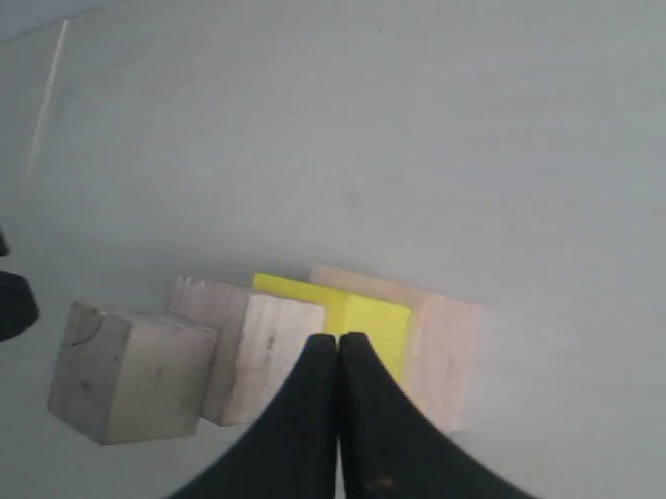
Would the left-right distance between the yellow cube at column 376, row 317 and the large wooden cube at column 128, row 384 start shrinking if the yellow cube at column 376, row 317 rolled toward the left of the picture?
yes
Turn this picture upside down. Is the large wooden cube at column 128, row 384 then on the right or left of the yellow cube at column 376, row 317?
right
